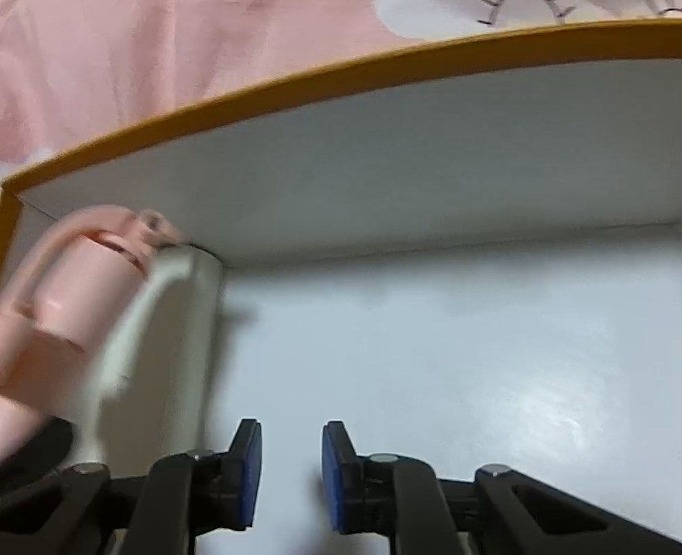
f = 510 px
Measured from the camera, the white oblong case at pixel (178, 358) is 0.244 metres away.
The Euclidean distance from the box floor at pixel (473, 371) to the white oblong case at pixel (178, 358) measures 0.141 metres.
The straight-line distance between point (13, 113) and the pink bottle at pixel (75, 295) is 0.238 metres.
